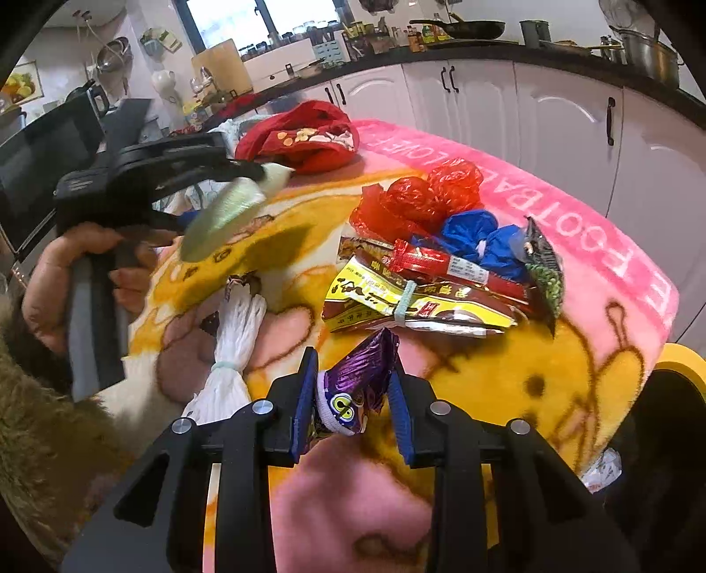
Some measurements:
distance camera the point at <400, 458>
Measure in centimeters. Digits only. 12.3
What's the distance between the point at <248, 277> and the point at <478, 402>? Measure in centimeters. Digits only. 24.1
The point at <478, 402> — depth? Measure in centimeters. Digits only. 13.0
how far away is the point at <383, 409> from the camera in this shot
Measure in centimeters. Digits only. 14.5
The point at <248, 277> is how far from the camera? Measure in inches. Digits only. 10.7
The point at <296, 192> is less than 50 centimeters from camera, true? Yes
